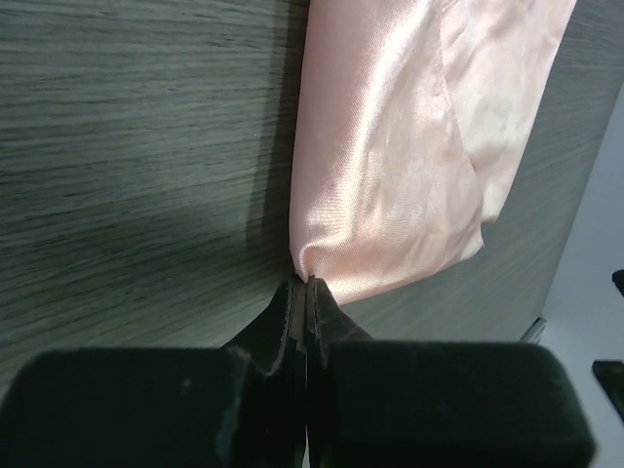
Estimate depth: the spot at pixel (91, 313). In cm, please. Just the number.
11.0
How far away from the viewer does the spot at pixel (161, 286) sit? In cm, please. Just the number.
12.4
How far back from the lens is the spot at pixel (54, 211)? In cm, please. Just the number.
9.5
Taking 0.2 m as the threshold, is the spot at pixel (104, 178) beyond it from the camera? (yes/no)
No
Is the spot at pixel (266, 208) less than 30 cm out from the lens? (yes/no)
Yes
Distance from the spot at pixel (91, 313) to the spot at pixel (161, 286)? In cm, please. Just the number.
2.1
